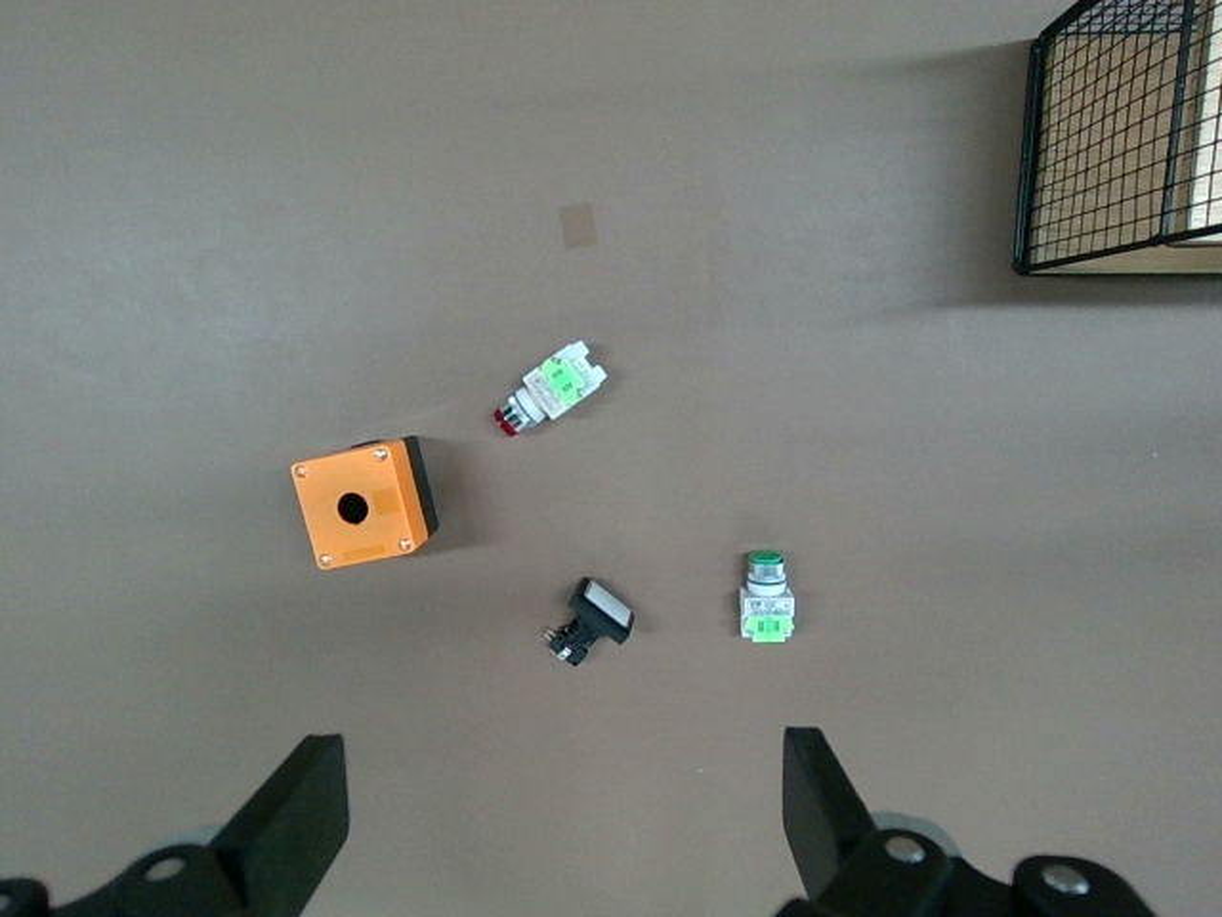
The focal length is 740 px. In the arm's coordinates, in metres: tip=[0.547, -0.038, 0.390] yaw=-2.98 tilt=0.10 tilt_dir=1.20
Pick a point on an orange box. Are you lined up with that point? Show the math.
Orange box: pixel (363, 495)
Spot straight below the gripper: (629, 459)
Error right in the image ≈ -0.177 m
Error up in the image ≈ -0.012 m
Image right, in the arm's axes = (cos(yaw), sin(yaw)) = (cos(-2.98), sin(-2.98)) = (-0.987, -0.161)
Image up, in the arm's axes = (-sin(yaw), cos(yaw)) = (0.161, -0.987)
Move = error right × image right + error up × image up = -0.177 × (-0.987, -0.161) + (-0.012) × (0.161, -0.987) = (0.173, 0.040) m
New position = tip + move = (0.547, -0.038) + (0.173, 0.040) = (0.720, 0.002) m
Length of the move = √(0.173² + 0.040²) = 0.178 m
Lined up (within 0.02 m)? 0.178 ≥ 0.02, so no
